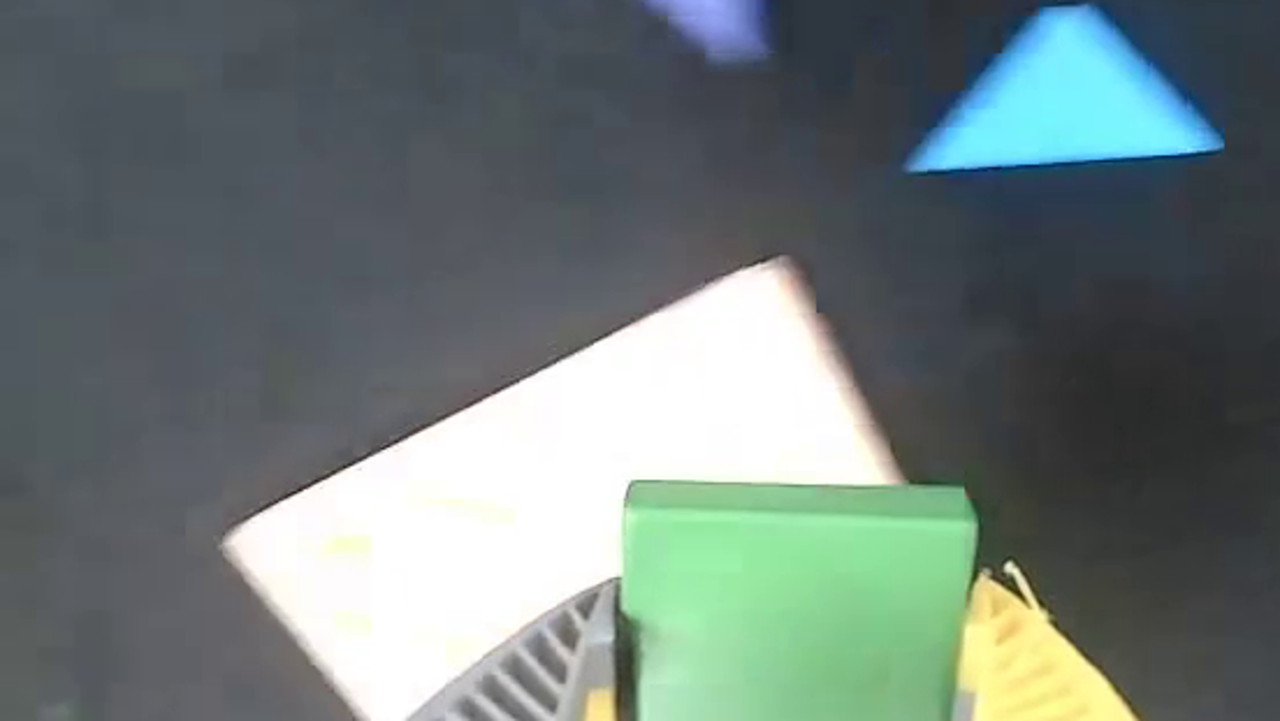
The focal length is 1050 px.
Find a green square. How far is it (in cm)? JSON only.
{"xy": [766, 687], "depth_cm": 12.1}
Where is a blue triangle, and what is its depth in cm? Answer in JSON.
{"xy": [1070, 96], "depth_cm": 17.8}
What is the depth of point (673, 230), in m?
0.191
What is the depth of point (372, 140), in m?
0.186
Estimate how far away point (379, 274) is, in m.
0.196
